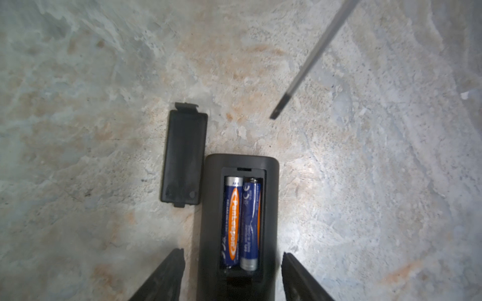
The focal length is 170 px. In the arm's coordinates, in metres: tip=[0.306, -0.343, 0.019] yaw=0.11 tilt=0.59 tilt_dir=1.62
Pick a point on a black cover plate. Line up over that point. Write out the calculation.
Black cover plate: at (185, 158)
Where the gripper would land: (231, 257)
Offset right in the picture ~ -0.028 m
Offset up in the picture ~ 0.052 m
Picture right, in the arm's axes = (cos(yaw), sin(yaw)) = (cos(0.11), sin(0.11)) = (0.994, 0.110)
Picture up, in the arm's axes = (-sin(yaw), cos(yaw)) = (-0.110, 0.994)
Move = offset right * picture right + offset up * picture up = -0.028 * (0.994, 0.110) + 0.052 * (-0.110, 0.994) = (-0.034, 0.049) m
Goal = tip + move = (0.306, -0.343) + (-0.034, 0.049) = (0.272, -0.294) m
Length of the move = sqrt((-0.034)**2 + 0.049**2) = 0.060 m
Lined up before moving (within 0.02 m)? 0.060 >= 0.02, so no
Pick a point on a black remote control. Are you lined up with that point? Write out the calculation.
Black remote control: at (211, 208)
Where the gripper would land: (231, 257)
Offset right in the picture ~ -0.011 m
Offset up in the picture ~ 0.025 m
Picture right, in the arm's axes = (cos(yaw), sin(yaw)) = (cos(0.11), sin(0.11)) = (0.994, 0.110)
Picture up, in the arm's axes = (-sin(yaw), cos(yaw)) = (-0.110, 0.994)
Move = offset right * picture right + offset up * picture up = -0.011 * (0.994, 0.110) + 0.025 * (-0.110, 0.994) = (-0.014, 0.024) m
Goal = tip + move = (0.306, -0.343) + (-0.014, 0.024) = (0.292, -0.319) m
Length of the move = sqrt((-0.014)**2 + 0.024**2) = 0.028 m
Lined up (within 0.02 m)? 0.028 >= 0.02, so no
